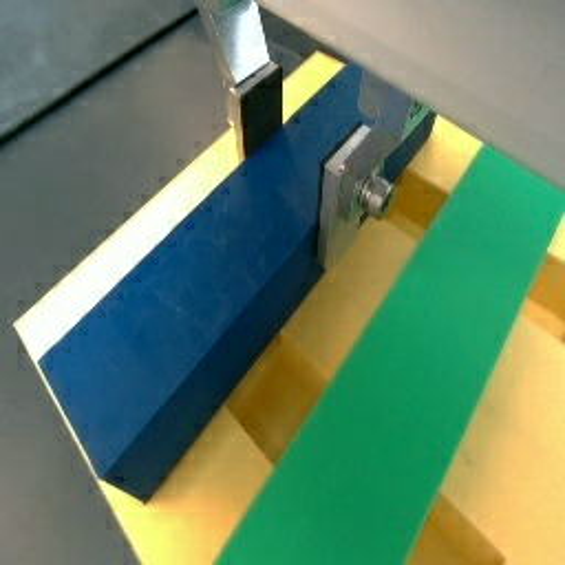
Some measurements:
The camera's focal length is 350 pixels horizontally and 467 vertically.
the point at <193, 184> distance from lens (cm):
19
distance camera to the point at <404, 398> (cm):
10
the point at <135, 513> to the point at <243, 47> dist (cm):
14
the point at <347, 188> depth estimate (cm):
12
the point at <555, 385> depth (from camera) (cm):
13
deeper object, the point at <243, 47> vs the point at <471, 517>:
point at <243, 47>
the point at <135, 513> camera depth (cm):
12
